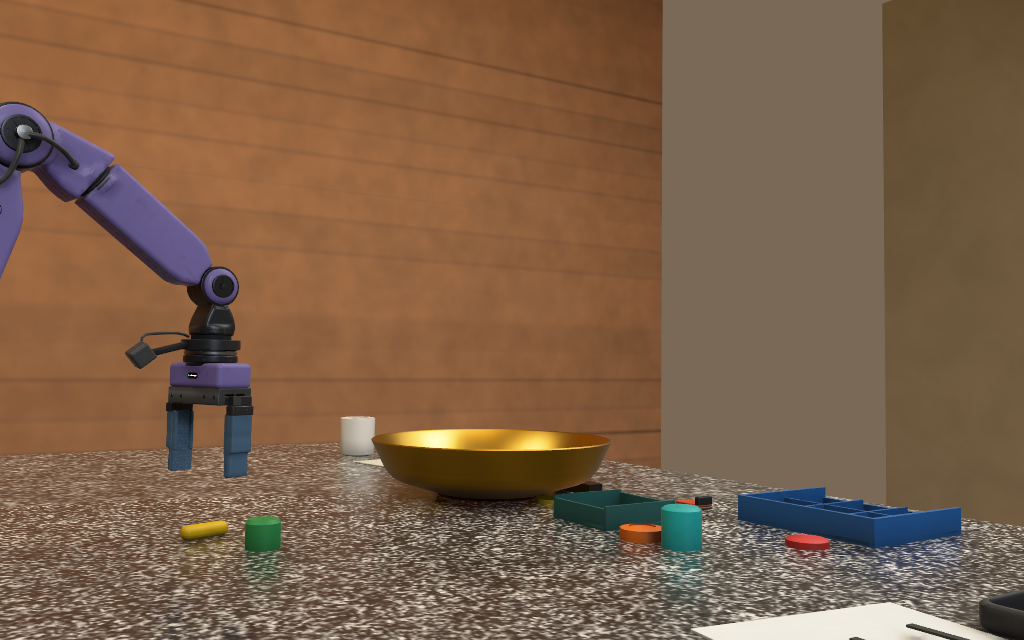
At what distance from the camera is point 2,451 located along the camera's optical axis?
251.3cm

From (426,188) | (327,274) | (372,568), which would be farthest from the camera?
(426,188)

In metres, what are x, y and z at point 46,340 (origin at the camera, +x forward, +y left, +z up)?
(2.582, 1.359, -0.060)

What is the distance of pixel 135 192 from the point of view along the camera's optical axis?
1007mm

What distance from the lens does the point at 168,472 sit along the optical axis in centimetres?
169.5

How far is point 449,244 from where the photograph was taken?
3.300 metres

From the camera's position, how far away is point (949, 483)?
485.1 cm

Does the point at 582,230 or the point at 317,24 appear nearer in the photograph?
the point at 317,24

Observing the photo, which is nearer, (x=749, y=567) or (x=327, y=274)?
(x=749, y=567)

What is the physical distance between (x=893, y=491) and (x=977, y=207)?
65.77 inches

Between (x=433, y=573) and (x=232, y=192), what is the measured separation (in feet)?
7.355

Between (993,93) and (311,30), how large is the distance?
367.1cm

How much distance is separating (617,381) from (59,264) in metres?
2.127

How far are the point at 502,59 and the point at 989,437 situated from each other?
327.4cm

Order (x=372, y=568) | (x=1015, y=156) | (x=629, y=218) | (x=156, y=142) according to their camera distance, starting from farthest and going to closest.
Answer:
1. (x=1015, y=156)
2. (x=629, y=218)
3. (x=156, y=142)
4. (x=372, y=568)

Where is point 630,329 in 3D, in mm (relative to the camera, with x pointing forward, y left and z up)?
(3747, -502, -40)

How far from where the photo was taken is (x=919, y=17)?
5.105 metres

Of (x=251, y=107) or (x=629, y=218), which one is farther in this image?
(x=629, y=218)

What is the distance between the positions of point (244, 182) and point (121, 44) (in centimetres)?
54.2

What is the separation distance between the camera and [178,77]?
9.200 feet

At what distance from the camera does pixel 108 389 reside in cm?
266.5

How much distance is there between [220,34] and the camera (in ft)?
9.445

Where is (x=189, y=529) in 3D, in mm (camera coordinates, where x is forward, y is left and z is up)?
(1056, 385, -250)
